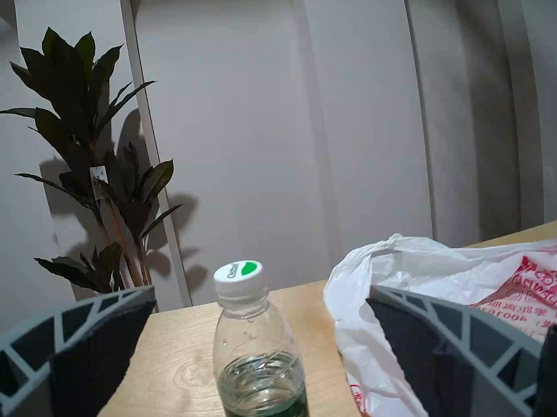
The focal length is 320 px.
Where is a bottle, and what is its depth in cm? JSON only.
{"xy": [266, 392], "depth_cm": 18.8}
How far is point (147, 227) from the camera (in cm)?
140.4
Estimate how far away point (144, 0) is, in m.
1.460
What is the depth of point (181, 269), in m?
1.628
